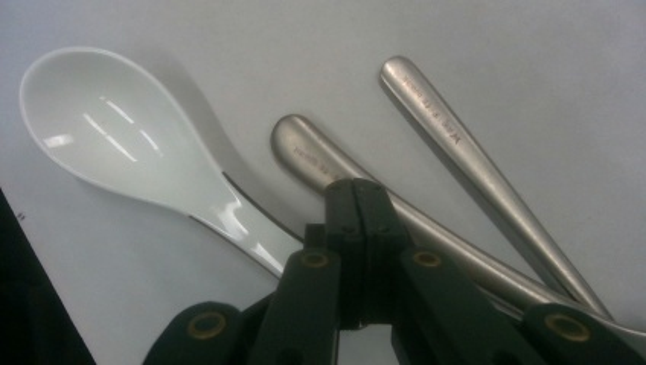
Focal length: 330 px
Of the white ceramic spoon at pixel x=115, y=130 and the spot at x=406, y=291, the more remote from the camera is the white ceramic spoon at pixel x=115, y=130.
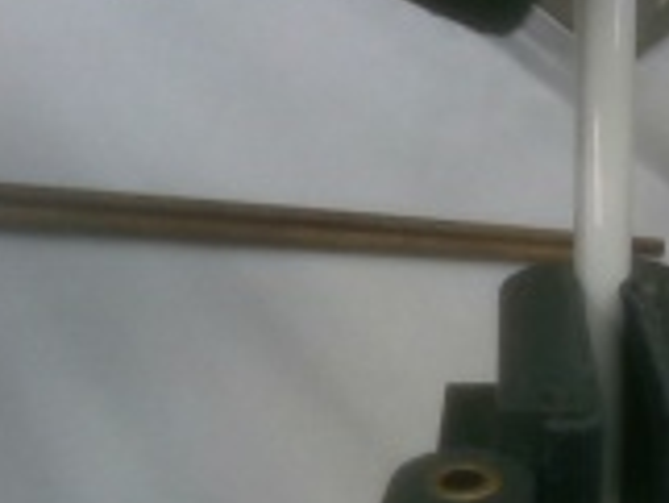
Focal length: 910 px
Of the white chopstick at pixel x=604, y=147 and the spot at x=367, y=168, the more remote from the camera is the spot at x=367, y=168.
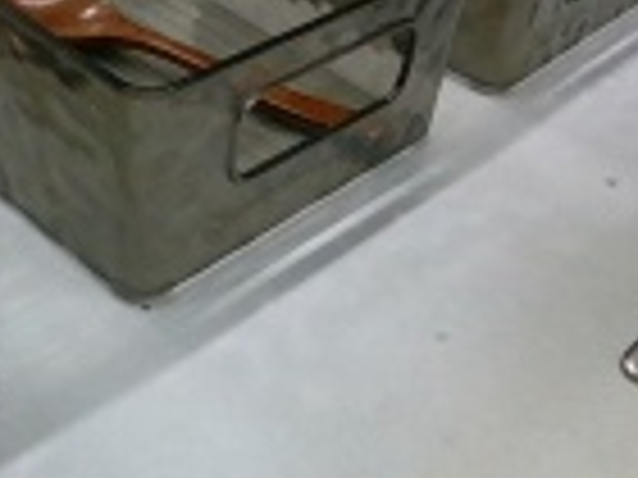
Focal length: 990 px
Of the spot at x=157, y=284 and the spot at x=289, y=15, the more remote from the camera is the spot at x=289, y=15.
